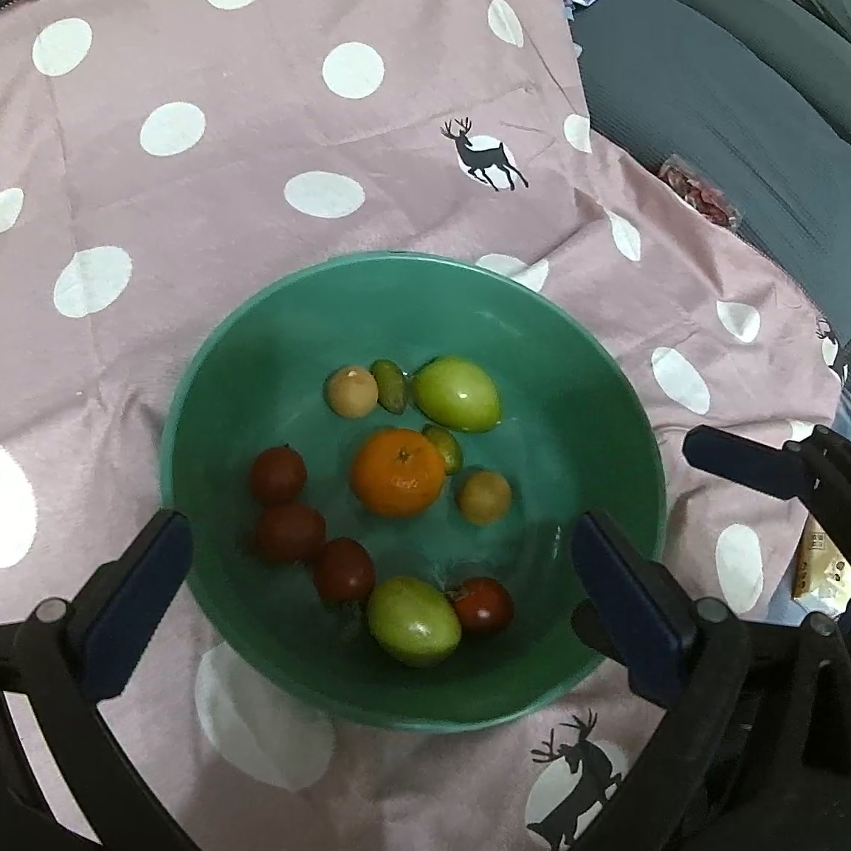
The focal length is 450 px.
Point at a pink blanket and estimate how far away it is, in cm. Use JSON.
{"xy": [22, 237], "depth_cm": 28.7}
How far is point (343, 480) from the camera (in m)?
0.23
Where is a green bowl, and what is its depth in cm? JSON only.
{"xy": [571, 443], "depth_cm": 23.0}
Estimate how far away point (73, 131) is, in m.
0.32
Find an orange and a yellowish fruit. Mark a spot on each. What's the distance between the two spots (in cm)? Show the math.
Orange: at (399, 470), depth ≈ 20.0 cm
Yellowish fruit: at (486, 494), depth ≈ 21.6 cm
Offset in the image plane ≈ 4.6 cm
Depth offset = 21.6 - 20.0 = 1.6 cm
Total distance = √(offset in the image plane² + depth offset²) = √(4.6² + 1.6²) = 4.9 cm
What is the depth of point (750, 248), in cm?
40.9
